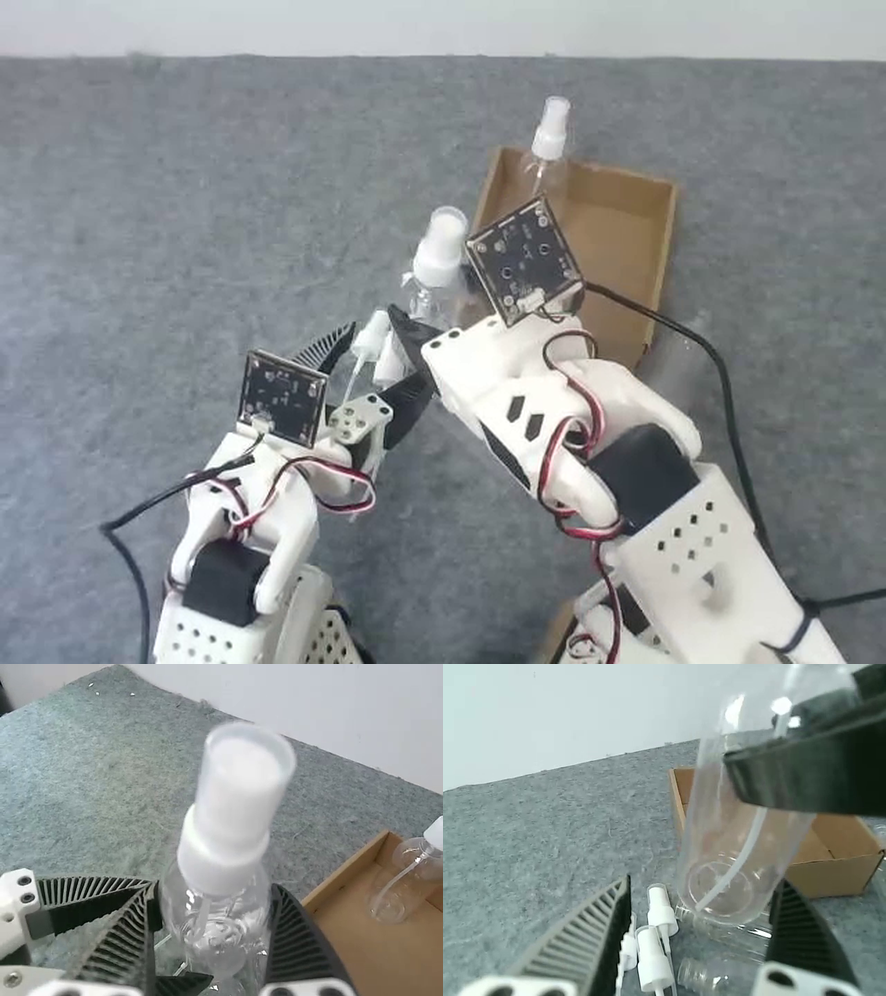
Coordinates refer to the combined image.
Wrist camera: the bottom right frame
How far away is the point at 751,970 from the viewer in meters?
0.21

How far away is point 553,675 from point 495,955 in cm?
30.5

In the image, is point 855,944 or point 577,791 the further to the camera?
point 577,791

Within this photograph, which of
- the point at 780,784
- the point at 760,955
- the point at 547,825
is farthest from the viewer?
the point at 547,825

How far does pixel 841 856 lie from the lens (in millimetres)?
271

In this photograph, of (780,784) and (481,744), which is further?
(481,744)

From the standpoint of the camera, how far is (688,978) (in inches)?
8.39

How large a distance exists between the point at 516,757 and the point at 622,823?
0.621 ft

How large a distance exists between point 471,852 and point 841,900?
339mm

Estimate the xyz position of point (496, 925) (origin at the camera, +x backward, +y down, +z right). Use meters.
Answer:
(-0.252, 0.075, -0.134)

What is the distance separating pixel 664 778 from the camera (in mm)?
386

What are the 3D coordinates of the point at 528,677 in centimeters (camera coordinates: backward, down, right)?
(-35.8, -17.8, -15.5)

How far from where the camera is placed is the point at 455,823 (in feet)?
1.15

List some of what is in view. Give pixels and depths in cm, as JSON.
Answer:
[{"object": "uncapped bottle", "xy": [719, 972], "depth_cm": 21.5}]

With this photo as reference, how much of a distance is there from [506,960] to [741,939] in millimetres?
174

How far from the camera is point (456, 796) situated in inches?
15.27

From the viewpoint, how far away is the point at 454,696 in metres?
0.35

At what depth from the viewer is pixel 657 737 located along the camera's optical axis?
1.467 feet
